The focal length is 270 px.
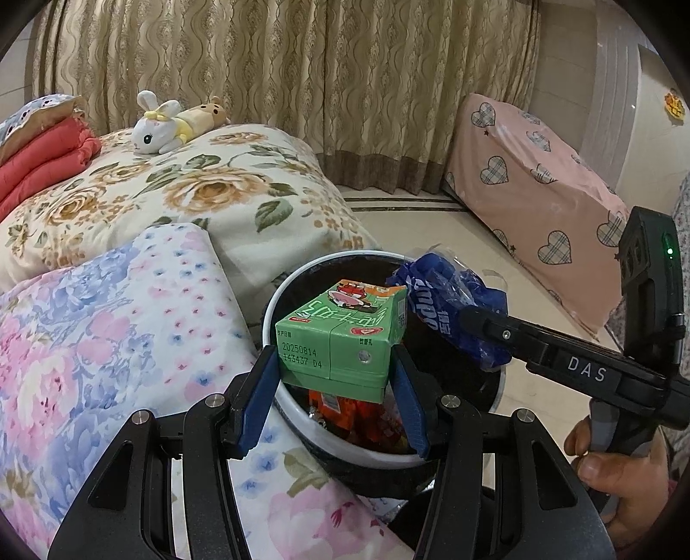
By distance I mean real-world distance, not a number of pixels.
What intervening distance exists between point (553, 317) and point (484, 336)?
4.245 feet

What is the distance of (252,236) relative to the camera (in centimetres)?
38.6

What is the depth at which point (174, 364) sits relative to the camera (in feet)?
0.609

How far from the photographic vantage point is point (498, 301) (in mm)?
156

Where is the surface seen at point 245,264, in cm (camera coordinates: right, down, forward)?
(-13.0, -2.9, 38.4)

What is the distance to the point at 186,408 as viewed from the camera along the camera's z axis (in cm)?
16.0

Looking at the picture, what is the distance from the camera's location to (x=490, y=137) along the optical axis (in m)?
1.211

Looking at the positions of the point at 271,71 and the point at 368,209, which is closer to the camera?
the point at 271,71

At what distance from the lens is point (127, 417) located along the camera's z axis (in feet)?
0.467

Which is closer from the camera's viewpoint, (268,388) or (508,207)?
(268,388)

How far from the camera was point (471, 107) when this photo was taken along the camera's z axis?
49.56 inches

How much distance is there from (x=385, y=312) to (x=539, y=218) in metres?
1.444

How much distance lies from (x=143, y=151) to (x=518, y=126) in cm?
185.6

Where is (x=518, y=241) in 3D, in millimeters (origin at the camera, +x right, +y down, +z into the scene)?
(1041, -237, 1212)

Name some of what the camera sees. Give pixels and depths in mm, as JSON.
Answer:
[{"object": "floral quilt", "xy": [108, 336], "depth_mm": 191}, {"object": "trash bin", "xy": [276, 310], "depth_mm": 198}, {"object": "blue plastic bag", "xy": [453, 301], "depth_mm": 158}, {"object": "green milk carton", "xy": [340, 340], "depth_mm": 100}]

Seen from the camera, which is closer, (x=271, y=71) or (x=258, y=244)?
(x=258, y=244)

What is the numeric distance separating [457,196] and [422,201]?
27.5cm

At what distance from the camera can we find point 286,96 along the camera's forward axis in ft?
3.759
